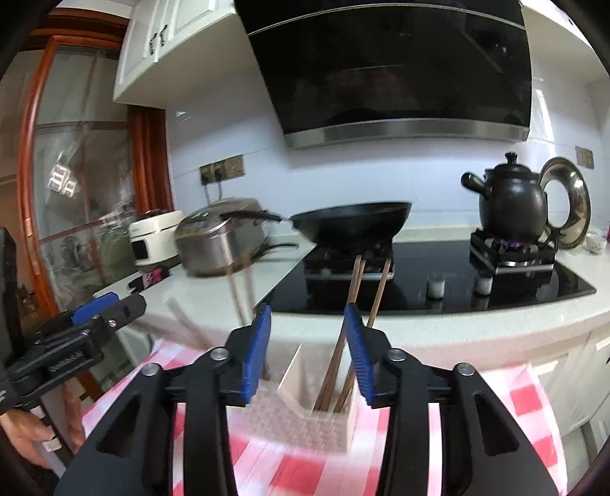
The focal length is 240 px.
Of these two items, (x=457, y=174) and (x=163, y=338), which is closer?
(x=163, y=338)

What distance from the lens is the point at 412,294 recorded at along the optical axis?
0.412m

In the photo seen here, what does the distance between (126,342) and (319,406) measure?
87.4 cm

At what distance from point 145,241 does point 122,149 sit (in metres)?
0.614

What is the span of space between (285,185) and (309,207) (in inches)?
5.16

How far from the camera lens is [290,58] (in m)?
0.521

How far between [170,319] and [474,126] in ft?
3.335

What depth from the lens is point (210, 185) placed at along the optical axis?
1005mm

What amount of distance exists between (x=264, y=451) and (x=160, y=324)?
392 millimetres

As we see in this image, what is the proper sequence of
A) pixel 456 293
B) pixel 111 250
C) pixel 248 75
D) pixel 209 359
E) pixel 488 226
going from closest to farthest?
pixel 209 359 < pixel 456 293 < pixel 488 226 < pixel 248 75 < pixel 111 250

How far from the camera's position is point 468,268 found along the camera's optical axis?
18.33 inches

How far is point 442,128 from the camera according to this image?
0.588 m

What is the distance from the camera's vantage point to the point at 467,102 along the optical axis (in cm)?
48.1

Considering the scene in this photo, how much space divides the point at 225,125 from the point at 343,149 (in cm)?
54.1

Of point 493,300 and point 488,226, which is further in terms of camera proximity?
point 488,226

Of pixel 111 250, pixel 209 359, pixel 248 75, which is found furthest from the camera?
pixel 111 250

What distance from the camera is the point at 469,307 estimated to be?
0.325 metres

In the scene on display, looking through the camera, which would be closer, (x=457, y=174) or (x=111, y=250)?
(x=457, y=174)

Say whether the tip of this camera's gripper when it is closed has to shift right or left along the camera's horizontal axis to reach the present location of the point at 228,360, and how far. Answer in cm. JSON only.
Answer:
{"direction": "left", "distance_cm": 2.8}

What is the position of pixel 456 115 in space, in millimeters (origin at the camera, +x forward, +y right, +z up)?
(527, 464, 426)

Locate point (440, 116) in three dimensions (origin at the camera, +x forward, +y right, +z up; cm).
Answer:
(55.1, 41.2, 41.9)

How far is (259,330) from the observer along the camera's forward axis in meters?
0.096

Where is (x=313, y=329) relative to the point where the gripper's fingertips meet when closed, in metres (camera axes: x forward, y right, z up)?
(0.237, 0.010, -0.087)

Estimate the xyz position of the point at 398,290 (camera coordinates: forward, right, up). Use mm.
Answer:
(442, 183, -75)

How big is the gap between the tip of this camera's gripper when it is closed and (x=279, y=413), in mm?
160

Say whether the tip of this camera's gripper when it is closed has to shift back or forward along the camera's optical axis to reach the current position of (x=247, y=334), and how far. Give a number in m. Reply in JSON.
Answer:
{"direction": "back", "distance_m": 0.037}

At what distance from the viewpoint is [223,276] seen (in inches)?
26.59
